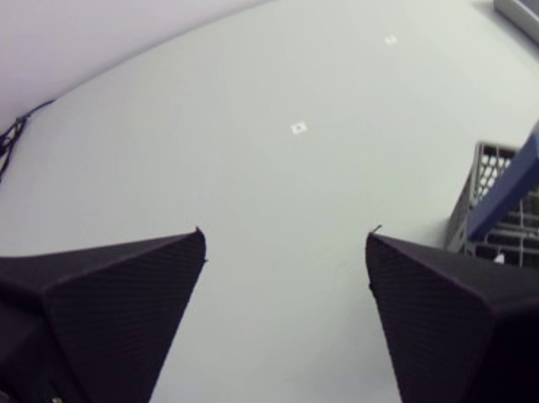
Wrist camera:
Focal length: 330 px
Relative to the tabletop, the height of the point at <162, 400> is 0 centimetres.
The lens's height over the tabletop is 32 centimetres.
